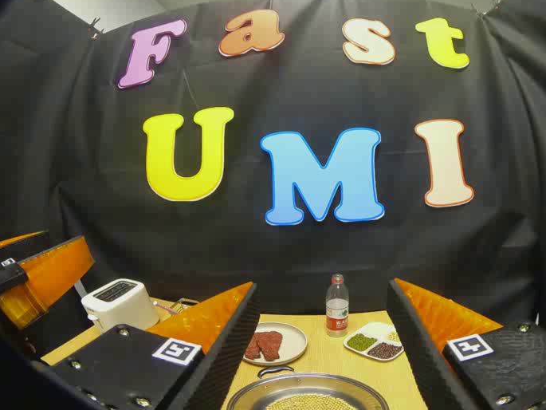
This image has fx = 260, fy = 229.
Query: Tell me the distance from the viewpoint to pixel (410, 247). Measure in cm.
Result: 70.1 centimetres.
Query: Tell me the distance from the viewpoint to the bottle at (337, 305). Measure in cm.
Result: 61.5 centimetres.
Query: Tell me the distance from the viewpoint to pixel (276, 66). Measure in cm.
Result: 77.3 centimetres.
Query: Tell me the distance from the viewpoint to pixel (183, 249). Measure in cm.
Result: 79.4 centimetres.
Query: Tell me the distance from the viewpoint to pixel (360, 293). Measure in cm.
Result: 74.9 centimetres.
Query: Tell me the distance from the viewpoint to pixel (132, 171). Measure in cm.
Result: 78.3 centimetres.
